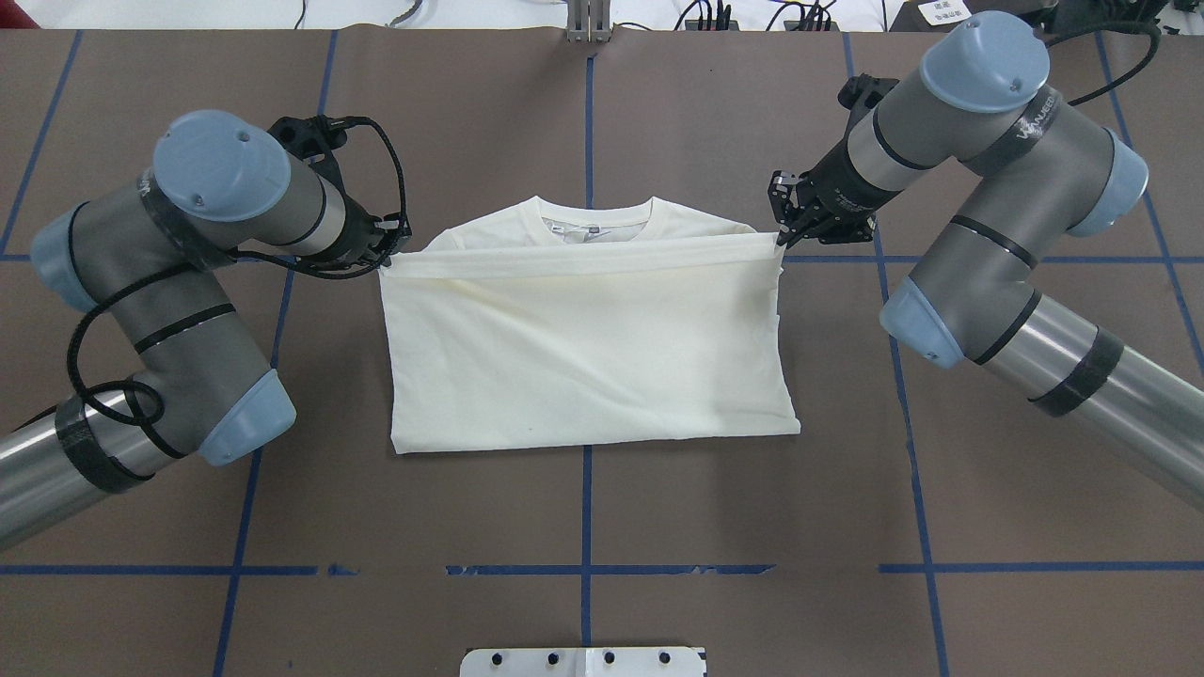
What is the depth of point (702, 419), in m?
0.801
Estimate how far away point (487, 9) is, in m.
1.199
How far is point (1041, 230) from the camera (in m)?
0.507
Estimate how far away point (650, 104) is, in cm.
99.0
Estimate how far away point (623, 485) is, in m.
0.790
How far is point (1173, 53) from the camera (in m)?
1.034
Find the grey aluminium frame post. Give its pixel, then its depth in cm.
(588, 20), 98.9 cm
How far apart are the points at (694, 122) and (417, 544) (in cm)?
69.6
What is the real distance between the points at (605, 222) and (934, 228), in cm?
46.4
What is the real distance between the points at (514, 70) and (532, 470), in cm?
61.9
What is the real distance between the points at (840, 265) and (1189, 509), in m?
0.499
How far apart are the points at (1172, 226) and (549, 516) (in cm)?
95.5
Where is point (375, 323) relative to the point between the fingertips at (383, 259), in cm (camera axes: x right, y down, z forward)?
-3.5, 7.6, 7.4
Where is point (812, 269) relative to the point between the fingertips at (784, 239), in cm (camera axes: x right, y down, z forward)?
6.9, 2.4, 11.1
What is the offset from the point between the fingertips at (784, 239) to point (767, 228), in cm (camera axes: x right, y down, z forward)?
1.3, -3.5, 13.5
